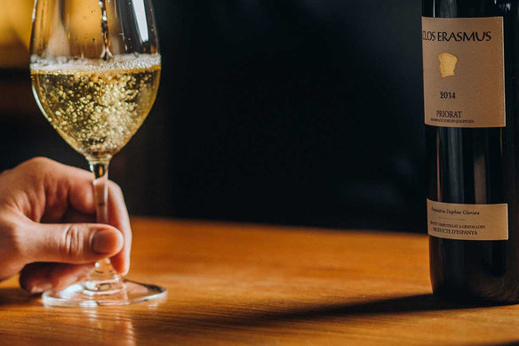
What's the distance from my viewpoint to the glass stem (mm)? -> Approx. 1056 millimetres
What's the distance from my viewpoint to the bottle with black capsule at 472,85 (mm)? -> Approx. 929 millimetres
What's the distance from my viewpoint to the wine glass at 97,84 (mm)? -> Approx. 1031 millimetres
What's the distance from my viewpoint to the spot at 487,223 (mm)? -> Approx. 944 millimetres
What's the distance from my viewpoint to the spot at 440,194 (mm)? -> Approx. 954 millimetres
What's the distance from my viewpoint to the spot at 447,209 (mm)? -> Approx. 954 millimetres
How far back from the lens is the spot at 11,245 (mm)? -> Approx. 1016 millimetres
